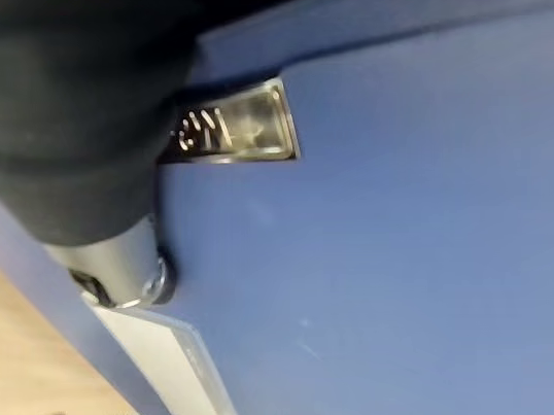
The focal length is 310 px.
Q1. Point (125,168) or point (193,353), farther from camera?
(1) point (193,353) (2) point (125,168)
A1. (1) point (193,353)

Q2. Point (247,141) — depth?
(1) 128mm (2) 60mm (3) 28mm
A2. (2) 60mm

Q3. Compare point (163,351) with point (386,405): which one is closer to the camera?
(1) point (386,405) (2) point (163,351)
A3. (1) point (386,405)

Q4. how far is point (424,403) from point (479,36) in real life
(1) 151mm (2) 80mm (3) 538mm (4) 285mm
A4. (2) 80mm

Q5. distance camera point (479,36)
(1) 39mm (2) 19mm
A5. (1) 39mm

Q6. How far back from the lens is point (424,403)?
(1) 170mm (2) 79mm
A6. (2) 79mm

